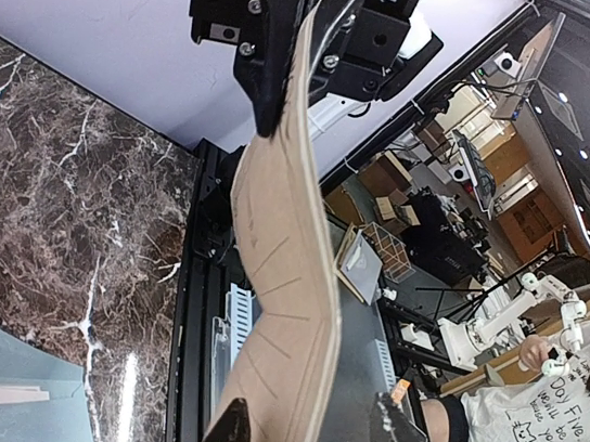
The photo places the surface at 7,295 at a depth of 31cm.
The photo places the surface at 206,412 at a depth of 40cm.
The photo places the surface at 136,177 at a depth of 56cm.
